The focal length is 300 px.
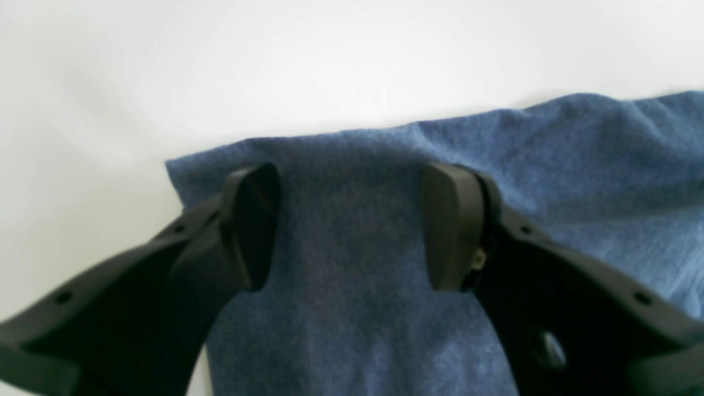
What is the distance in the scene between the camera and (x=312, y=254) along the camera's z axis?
0.11m

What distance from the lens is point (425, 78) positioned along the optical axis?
12.3 centimetres

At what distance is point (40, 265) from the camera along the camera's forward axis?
10.2 centimetres

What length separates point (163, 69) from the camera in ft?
0.36

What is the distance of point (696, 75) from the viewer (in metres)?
0.14

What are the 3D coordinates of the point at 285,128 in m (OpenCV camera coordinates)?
(-0.028, -0.028, 0.116)

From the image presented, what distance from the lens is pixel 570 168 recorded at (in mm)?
131

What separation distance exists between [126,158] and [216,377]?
87 millimetres

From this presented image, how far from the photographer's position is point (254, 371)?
0.351 feet

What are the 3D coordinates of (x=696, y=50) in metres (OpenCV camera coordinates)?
(0.164, -0.073, 0.140)

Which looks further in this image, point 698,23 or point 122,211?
point 698,23

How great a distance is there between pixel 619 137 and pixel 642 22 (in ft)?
0.19

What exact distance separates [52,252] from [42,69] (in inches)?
2.60

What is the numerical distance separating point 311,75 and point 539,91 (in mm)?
98

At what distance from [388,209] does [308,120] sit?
0.154ft

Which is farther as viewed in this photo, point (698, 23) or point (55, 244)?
point (698, 23)

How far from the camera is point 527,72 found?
12.9cm

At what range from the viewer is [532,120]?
129mm

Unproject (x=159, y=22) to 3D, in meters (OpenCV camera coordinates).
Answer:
(-0.075, -0.068, 0.112)

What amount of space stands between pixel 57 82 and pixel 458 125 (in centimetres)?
15.2
